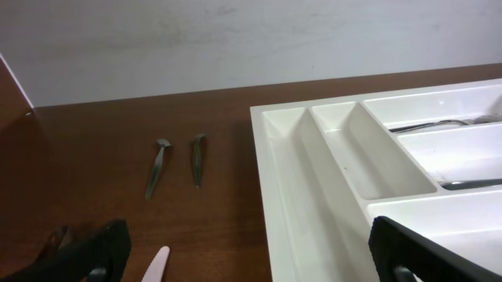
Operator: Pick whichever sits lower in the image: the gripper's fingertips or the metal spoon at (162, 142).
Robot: In the image, the gripper's fingertips appear lower than the metal spoon at (162, 142).
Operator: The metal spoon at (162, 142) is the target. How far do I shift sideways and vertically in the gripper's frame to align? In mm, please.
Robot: In the gripper frame, pointing the fingers straight at the metal spoon at (162, 142) calls for a shift of 153 mm to the left and 121 mm down.
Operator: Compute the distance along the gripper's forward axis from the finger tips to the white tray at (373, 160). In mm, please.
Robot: The gripper's remaining advance to be level with the white tray at (373, 160) is 237 mm.
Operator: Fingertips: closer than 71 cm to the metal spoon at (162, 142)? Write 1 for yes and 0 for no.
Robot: 1
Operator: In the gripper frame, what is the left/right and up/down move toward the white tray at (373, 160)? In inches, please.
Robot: The alignment correction needed for the white tray at (373, 160) in gripper coordinates is 6.7 in to the right and 4.3 in down.
